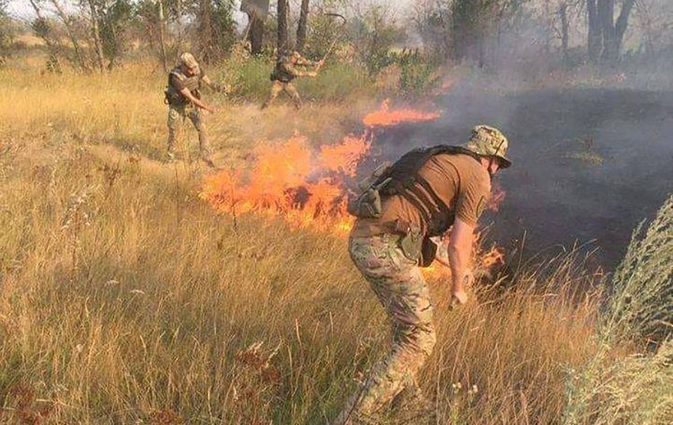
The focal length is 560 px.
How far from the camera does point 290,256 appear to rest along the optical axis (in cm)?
429

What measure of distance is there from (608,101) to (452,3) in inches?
327

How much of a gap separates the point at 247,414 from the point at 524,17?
30.3 meters

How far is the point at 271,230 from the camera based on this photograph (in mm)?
4895

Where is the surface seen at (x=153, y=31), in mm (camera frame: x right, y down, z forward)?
(-5718, -5657, 17359)

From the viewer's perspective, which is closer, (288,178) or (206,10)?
(288,178)

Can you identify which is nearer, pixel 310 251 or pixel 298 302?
pixel 298 302

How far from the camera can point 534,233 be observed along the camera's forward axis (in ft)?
21.5

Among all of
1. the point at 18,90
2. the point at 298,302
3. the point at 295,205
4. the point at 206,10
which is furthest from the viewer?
the point at 206,10

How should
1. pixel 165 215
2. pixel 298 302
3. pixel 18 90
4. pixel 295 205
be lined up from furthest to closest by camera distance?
pixel 18 90
pixel 295 205
pixel 165 215
pixel 298 302

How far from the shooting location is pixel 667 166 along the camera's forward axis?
8289 mm

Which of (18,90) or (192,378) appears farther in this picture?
(18,90)

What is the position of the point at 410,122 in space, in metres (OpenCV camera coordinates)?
(1.50, -1.82, 11.26)

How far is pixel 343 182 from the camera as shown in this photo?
23.6 feet

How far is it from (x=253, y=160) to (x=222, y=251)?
14.1ft

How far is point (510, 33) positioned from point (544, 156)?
52.8 feet

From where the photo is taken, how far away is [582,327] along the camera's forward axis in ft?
11.8

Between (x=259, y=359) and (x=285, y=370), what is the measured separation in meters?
0.69

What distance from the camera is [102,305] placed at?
2.86 m

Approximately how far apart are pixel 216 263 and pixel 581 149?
25.1 ft

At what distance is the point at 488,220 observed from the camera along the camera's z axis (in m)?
6.84

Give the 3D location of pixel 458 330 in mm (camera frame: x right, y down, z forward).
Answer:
(740, 718, 3373)

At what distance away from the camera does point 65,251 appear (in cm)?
345
